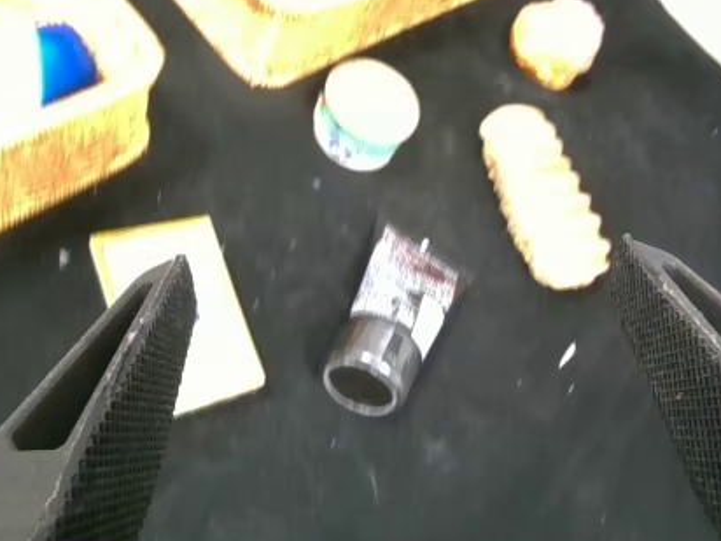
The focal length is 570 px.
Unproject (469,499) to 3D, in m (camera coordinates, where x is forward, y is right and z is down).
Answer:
(0.309, 0.060, 0.127)

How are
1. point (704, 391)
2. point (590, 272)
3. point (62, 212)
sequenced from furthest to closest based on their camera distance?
1. point (590, 272)
2. point (62, 212)
3. point (704, 391)

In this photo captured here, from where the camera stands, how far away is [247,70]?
1.243ft

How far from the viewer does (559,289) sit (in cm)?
40.5

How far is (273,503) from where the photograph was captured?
27.0 cm

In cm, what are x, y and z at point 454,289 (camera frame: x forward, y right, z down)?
(35.9, 5.9, 1.2)

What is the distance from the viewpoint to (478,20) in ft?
1.677

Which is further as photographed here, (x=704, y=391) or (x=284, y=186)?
(x=284, y=186)

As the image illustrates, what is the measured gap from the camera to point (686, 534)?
1.166 ft

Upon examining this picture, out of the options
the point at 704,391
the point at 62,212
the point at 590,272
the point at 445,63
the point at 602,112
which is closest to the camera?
the point at 704,391

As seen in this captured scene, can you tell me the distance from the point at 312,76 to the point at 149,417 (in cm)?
34.7

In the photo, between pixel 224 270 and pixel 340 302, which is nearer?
pixel 224 270

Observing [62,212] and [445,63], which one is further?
[445,63]

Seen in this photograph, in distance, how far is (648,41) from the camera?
2.007 feet

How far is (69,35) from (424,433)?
291 mm

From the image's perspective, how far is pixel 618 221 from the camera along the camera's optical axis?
1.527ft

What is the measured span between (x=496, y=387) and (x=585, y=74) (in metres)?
0.345

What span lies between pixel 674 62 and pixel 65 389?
0.697 m

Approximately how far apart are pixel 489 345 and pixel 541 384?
0.142ft

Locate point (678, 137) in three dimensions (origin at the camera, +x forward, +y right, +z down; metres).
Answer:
(0.552, 0.309, -0.129)

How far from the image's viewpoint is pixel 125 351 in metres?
0.091

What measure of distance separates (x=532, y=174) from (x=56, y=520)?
15.13 inches

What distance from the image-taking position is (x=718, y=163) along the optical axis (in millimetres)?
559
